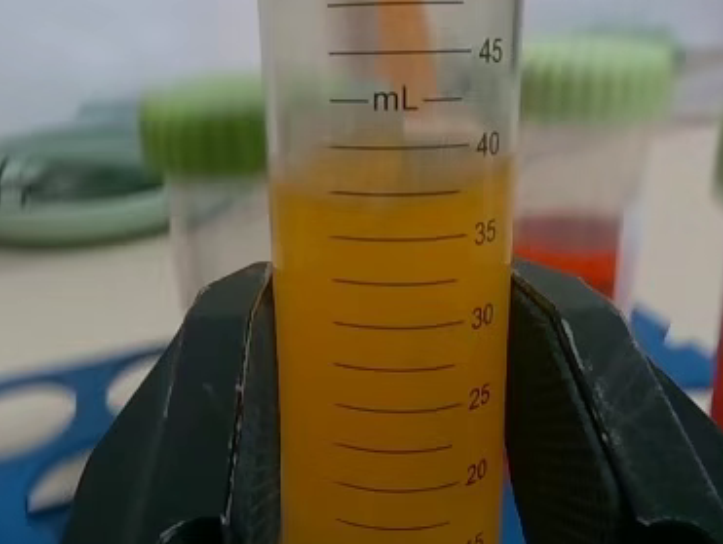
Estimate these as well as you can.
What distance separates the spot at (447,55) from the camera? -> Roughly 77 millimeters.
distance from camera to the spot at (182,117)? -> I'd estimate 102 millimeters.
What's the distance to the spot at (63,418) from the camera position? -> Roughly 179 millimeters from the viewpoint.
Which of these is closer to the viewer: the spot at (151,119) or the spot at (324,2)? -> The spot at (324,2).
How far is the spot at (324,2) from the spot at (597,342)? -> Best guess: 44 millimeters.
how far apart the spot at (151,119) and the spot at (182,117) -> Around 5 millimeters.
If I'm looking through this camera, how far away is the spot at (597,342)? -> It's roughly 79 millimeters from the lens.
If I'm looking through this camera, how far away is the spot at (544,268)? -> Looks like 95 millimeters.
